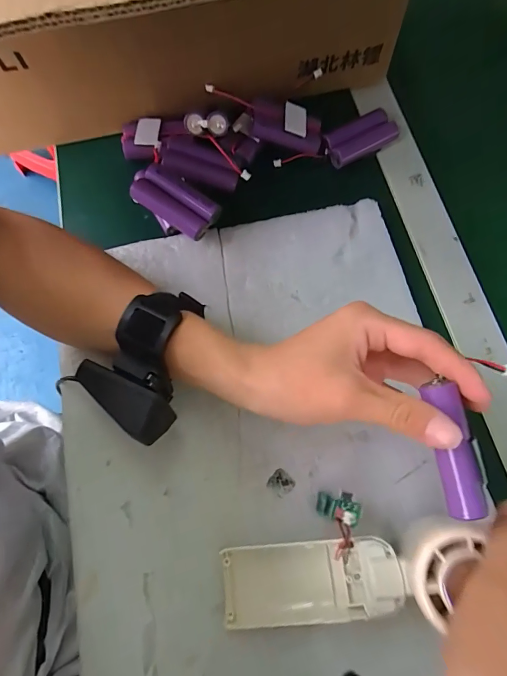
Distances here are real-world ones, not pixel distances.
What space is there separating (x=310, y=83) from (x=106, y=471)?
15.02 inches

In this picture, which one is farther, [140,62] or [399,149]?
[399,149]

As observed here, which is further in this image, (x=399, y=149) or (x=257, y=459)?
(x=399, y=149)

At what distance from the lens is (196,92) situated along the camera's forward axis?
0.333m

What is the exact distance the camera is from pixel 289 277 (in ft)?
1.011

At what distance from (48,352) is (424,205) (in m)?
1.057

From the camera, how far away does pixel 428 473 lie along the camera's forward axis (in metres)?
0.259

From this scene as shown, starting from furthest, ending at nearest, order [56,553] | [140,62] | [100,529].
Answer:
[56,553]
[140,62]
[100,529]

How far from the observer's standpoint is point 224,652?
0.754 feet

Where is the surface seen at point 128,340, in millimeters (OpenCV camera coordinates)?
(-79, 2, 234)

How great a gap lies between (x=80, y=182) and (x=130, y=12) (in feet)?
0.805

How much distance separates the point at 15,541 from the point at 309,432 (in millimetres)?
214

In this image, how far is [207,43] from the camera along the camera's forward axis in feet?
0.923

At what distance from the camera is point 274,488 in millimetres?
264

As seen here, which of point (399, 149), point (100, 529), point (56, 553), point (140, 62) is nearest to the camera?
point (100, 529)

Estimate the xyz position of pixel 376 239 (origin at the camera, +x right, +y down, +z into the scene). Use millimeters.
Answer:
(104, -83, 316)

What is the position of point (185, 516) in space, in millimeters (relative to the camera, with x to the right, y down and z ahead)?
(-47, 122, 256)

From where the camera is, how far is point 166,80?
313 millimetres

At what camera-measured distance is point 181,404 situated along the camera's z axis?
10.78 inches

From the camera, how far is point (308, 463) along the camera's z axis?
26.6 cm

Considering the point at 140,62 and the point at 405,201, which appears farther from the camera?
the point at 405,201

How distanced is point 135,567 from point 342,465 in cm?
15.3

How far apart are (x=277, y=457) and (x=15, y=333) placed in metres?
1.024
